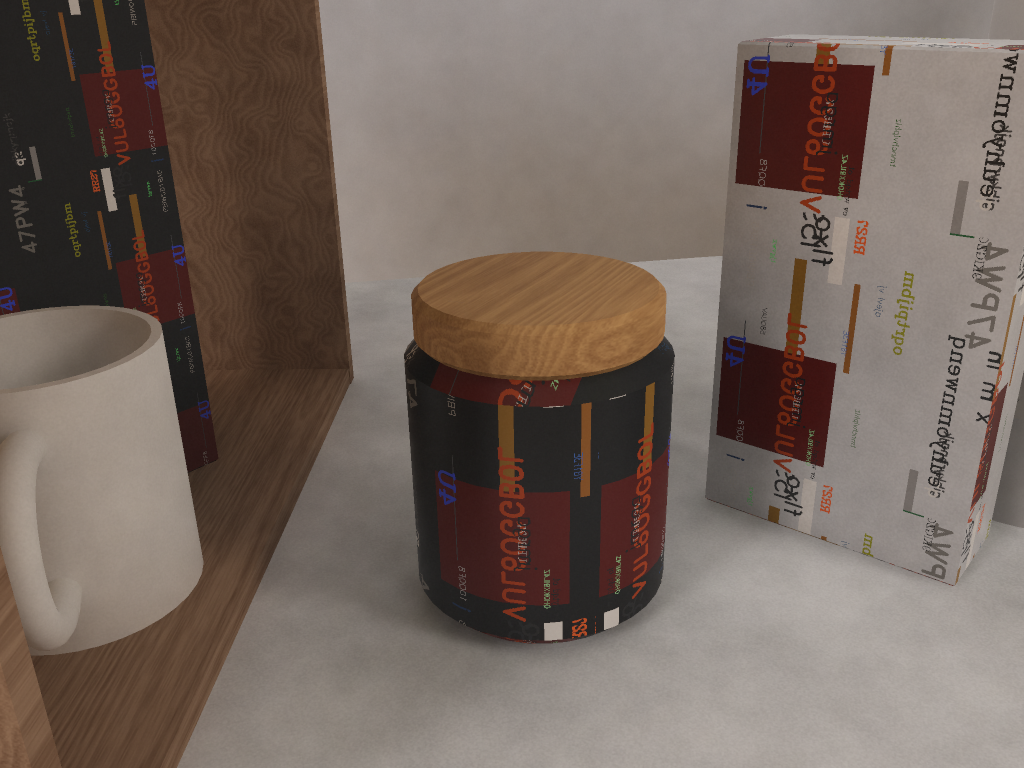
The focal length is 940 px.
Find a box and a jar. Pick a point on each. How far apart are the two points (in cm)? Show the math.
Box: pixel (872, 292), depth ≈ 28.3 cm
Jar: pixel (540, 441), depth ≈ 24.3 cm
Offset in the image plane ≈ 10.9 cm
Depth offset = 28.3 − 24.3 = 4.0 cm
Total distance = √(offset in the image plane² + depth offset²) = √(10.9² + 4.0²) = 11.6 cm
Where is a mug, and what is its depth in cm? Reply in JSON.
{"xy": [91, 477], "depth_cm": 25.0}
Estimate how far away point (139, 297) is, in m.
0.325
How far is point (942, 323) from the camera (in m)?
0.273
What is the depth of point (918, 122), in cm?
26.0
